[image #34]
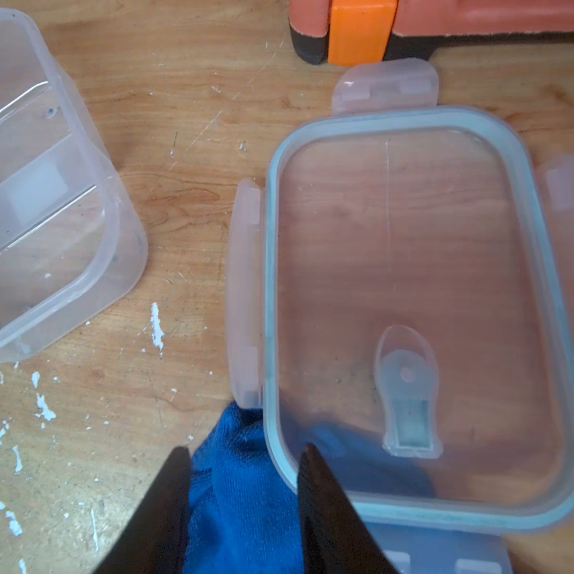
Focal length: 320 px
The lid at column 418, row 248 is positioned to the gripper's right.
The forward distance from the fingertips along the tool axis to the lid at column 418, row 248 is 116 millimetres.
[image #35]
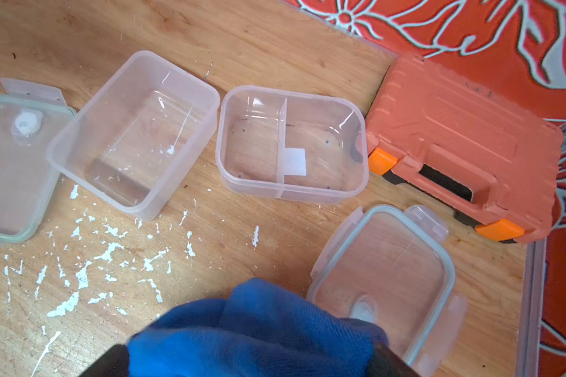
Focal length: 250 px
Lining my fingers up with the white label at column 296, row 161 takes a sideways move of 72 millimetres right.
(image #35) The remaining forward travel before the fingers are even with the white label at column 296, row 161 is 319 millimetres.
